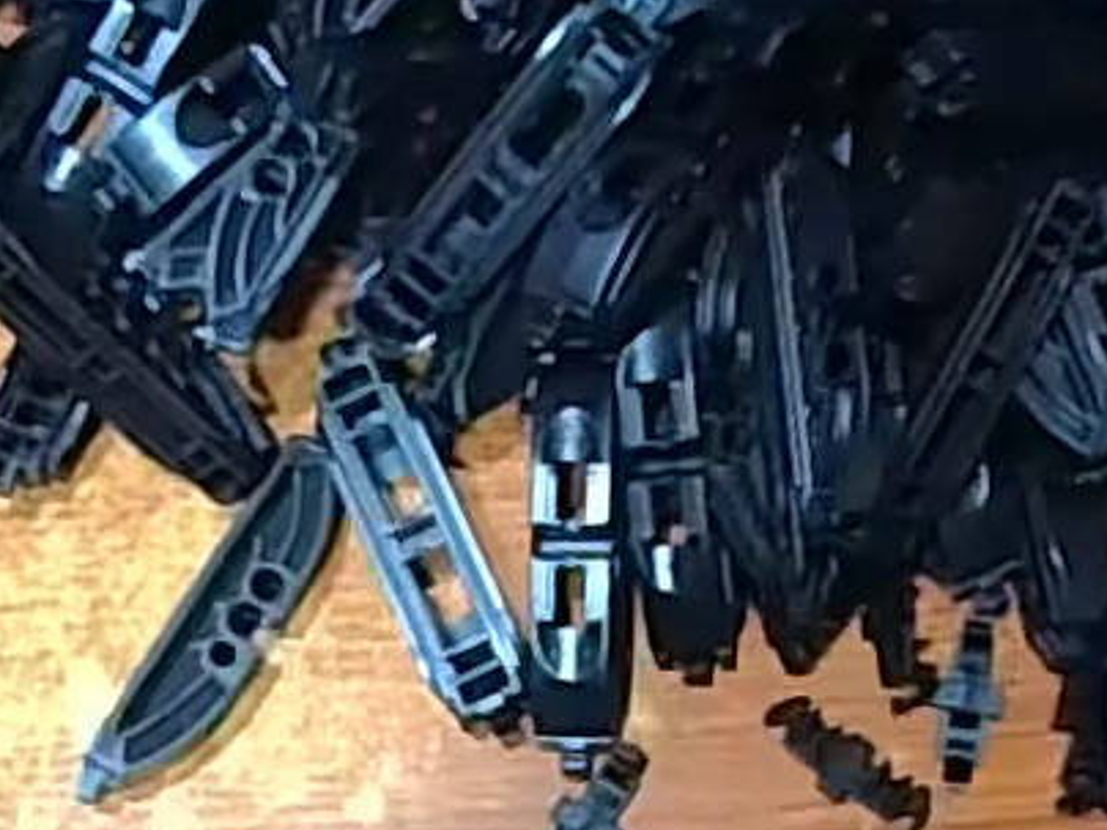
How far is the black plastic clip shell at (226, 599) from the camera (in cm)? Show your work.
Endpoints: (324, 450), (94, 803)
Physical size: about 8.2 cm
Size in pixels = sqrt((324 - 94)^2 + (803 - 450)^2) = 421 px
Focal length: about 1750 px
Depth = focal length * physical size / size in pixels = 1750 * 8.2 / 421 = 34.1 cm
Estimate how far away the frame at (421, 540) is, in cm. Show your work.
Endpoints: (330, 350), (511, 735)
Physical size: about 8.4 cm
Size in pixels = sqrt((511 - 330)^2 + (735 - 350)^2) = 425 px
Depth = focal length * physical size / size in pixels = 1750 * 8.4 / 425 = 34.6 cm
